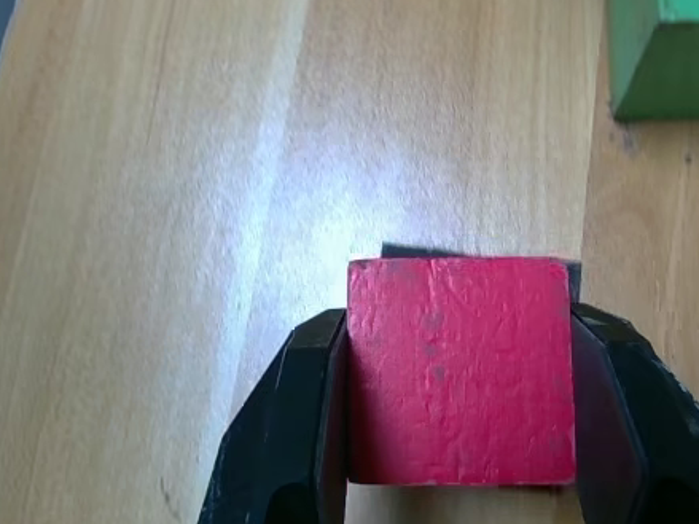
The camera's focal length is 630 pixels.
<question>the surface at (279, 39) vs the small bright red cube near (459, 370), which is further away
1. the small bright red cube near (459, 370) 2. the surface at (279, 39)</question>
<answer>2.</answer>
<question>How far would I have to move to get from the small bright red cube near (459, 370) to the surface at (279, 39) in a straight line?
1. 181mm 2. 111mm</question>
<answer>2.</answer>
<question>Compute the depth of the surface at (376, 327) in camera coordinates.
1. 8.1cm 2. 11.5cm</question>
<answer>2.</answer>
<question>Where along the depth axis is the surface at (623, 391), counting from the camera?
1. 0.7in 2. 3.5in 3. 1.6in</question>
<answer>2.</answer>
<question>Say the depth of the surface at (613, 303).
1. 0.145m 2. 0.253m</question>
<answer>1.</answer>
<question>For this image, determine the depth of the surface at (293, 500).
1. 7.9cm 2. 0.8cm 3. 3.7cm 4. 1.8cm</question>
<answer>1.</answer>
